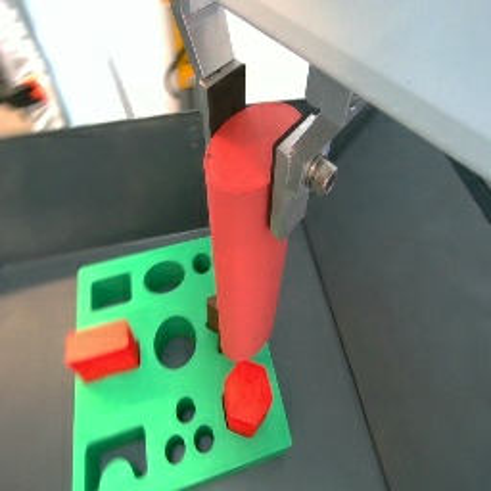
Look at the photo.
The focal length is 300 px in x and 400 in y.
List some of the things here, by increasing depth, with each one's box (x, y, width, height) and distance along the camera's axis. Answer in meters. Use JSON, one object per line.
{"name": "red hexagonal block", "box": [224, 361, 48, 76], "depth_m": 0.299}
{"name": "red rectangular block", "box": [65, 320, 75, 62], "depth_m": 0.308}
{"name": "green shape sorting board", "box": [73, 238, 219, 253], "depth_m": 0.328}

